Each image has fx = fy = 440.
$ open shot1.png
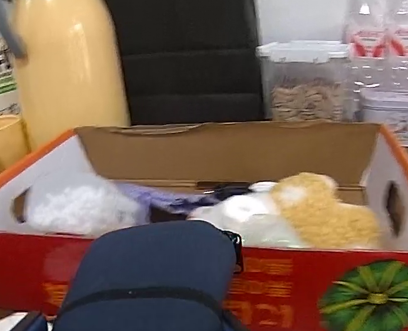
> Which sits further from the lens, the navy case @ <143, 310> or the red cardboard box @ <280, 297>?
the red cardboard box
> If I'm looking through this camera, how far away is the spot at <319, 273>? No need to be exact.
roughly 21 centimetres
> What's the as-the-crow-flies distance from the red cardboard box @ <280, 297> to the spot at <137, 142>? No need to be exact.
roughly 28 centimetres
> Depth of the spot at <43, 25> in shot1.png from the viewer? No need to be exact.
roughly 47 centimetres
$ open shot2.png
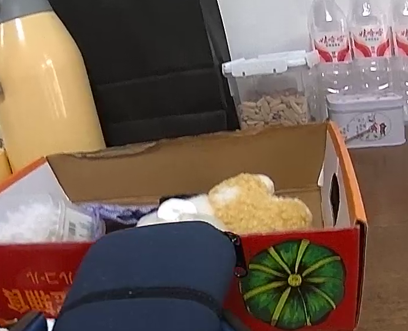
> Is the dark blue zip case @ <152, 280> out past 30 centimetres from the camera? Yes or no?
no
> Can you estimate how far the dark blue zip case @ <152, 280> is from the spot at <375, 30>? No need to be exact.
roughly 58 centimetres
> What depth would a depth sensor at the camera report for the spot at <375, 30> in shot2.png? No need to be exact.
roughly 59 centimetres
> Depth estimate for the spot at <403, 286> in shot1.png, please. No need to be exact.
roughly 21 centimetres
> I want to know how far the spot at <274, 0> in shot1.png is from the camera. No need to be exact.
roughly 65 centimetres
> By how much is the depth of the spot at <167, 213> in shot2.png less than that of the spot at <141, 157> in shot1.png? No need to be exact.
17 centimetres
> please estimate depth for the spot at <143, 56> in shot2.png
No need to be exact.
roughly 62 centimetres
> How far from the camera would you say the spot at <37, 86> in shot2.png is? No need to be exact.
roughly 52 centimetres
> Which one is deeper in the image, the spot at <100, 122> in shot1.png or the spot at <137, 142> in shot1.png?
the spot at <100, 122> in shot1.png
